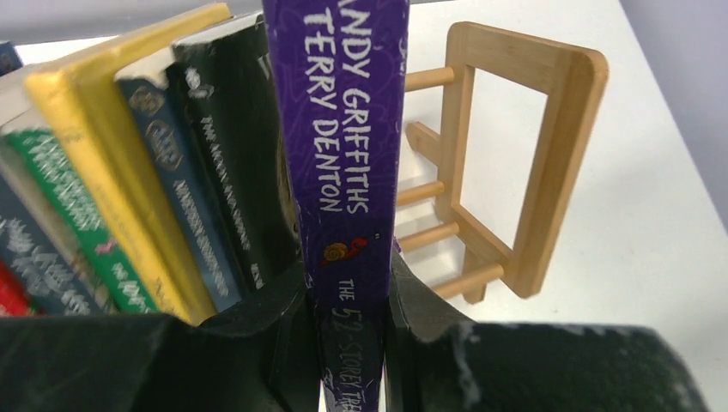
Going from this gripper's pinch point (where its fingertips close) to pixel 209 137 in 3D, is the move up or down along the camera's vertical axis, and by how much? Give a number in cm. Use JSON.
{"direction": "up", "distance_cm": 4.5}

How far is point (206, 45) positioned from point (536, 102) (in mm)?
480

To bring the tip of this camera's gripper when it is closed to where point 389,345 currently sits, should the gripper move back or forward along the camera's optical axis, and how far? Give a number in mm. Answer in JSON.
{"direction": "back", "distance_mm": 58}

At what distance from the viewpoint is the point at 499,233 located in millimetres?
446

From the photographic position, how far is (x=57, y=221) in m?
0.142

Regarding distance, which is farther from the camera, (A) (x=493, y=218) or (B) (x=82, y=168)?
(A) (x=493, y=218)

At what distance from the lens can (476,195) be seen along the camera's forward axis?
1.475 ft

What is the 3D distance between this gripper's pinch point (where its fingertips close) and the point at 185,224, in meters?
0.076

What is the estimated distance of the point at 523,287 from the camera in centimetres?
30.9

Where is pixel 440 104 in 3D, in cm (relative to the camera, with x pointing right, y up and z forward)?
(8.9, 13.2, 46.4)

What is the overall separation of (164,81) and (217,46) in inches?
0.88

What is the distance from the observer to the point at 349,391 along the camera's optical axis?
0.374 ft

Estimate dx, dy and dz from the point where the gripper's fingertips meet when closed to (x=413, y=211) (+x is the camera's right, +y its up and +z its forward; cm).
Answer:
(5.5, 1.5, 27.5)

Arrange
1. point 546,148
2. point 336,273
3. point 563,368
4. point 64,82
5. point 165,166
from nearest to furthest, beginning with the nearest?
point 563,368 < point 336,273 < point 64,82 < point 165,166 < point 546,148

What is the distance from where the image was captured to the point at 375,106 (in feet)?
0.199

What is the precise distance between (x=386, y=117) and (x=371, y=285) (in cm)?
4.1

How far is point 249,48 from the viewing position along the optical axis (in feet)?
0.492

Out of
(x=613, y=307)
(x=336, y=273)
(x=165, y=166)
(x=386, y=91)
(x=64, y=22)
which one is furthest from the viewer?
(x=613, y=307)

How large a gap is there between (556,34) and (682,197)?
0.301 meters

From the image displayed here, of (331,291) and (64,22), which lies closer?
(331,291)

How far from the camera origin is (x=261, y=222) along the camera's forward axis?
0.178 m

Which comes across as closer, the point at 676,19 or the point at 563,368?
the point at 563,368

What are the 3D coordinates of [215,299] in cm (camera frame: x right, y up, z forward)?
(-7.8, -4.5, 18.8)

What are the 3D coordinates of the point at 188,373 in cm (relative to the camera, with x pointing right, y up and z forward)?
(-2.0, -1.8, 4.1)

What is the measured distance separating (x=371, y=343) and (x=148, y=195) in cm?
10.4

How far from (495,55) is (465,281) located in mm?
182

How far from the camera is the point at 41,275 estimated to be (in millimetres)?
147
